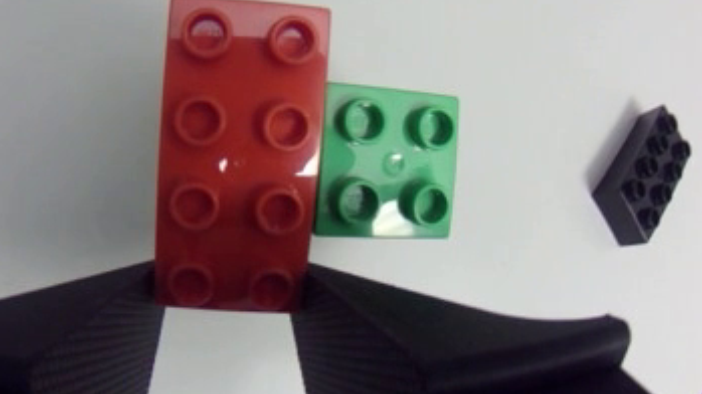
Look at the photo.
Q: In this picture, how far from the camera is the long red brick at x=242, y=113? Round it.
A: around 0.08 m
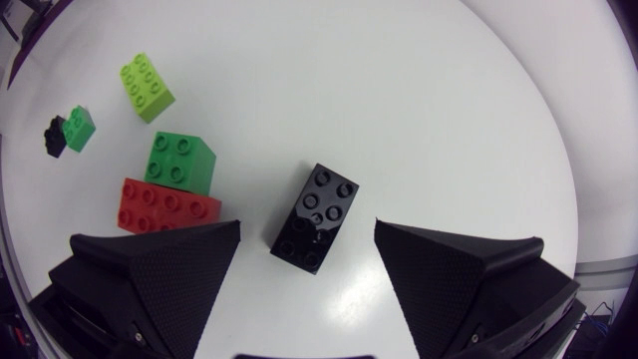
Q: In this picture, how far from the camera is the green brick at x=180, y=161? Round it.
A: around 0.11 m
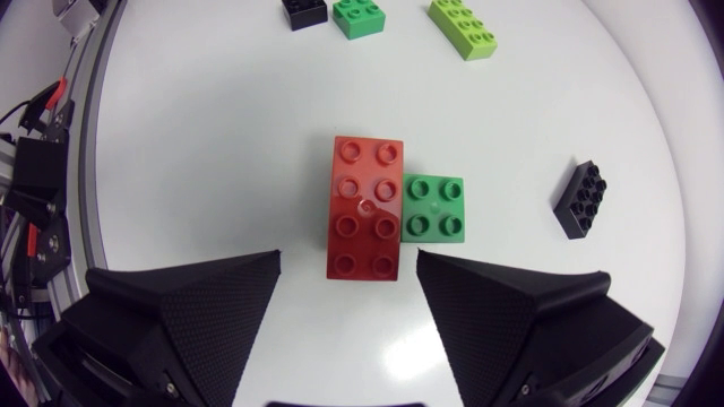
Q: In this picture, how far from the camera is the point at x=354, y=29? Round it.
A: around 0.17 m
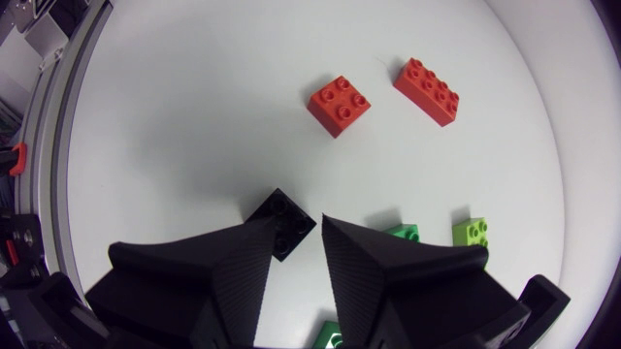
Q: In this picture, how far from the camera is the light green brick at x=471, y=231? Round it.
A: around 0.14 m
